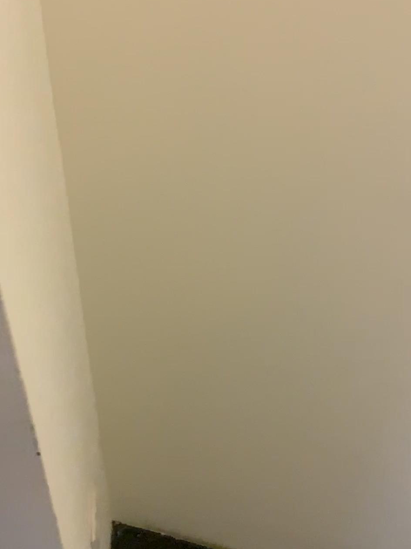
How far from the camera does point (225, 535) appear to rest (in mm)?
1429

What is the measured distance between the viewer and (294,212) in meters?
0.83

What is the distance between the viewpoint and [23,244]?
23.6 inches

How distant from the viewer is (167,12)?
0.71m

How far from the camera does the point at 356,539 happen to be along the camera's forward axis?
1289 millimetres

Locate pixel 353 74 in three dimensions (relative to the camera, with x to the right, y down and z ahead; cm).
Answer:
(15, -20, 69)

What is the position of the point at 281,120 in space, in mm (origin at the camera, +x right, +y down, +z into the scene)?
(82, -166, 753)

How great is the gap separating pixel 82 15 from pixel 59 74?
77 millimetres

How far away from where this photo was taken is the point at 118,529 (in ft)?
4.92

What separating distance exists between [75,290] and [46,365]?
1.00 feet

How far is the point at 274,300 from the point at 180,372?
245 millimetres

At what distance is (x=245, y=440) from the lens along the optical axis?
118cm

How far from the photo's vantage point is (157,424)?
122cm

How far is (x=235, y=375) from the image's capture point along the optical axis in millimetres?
1068

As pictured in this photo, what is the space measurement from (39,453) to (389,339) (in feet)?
1.63

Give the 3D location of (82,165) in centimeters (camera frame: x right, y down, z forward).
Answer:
(-15, -14, 88)

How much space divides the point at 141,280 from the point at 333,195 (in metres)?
0.32

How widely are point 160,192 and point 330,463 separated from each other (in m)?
0.57
